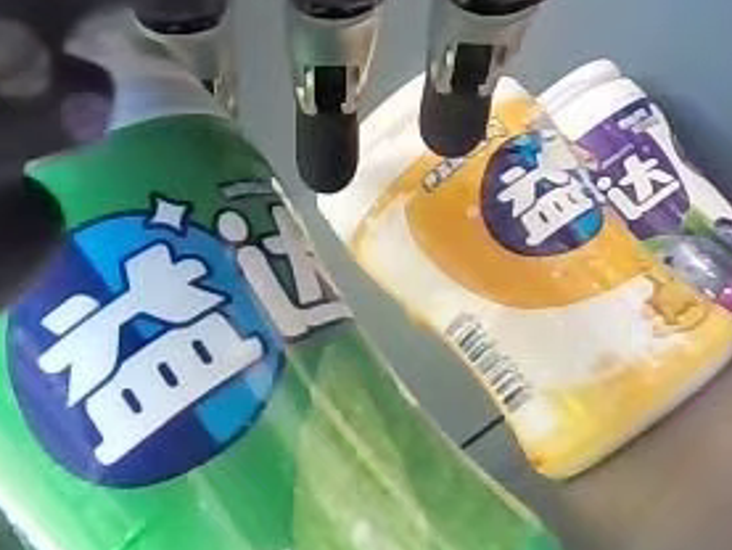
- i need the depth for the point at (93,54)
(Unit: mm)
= 88
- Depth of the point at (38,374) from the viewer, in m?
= 0.079
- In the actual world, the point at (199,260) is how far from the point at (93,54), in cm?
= 2.6
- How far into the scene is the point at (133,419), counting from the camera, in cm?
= 7.9
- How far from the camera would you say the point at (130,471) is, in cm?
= 7.9
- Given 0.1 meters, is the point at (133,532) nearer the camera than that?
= yes
